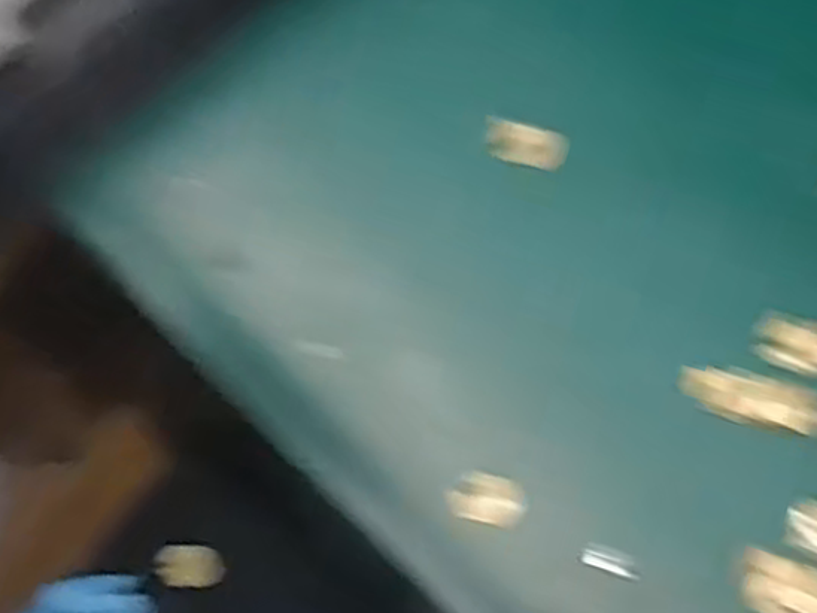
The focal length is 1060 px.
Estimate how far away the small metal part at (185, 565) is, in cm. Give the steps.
Endpoints: (153, 565), (225, 566)
True size ≈ 3.8 cm
Size in the image = sqrt((225 - 153)^2 + (566 - 565)^2) = 72 px
Distance from the camera = focal length * true size / size in the image = 1060 * 3.8 / 72 = 55.9 cm
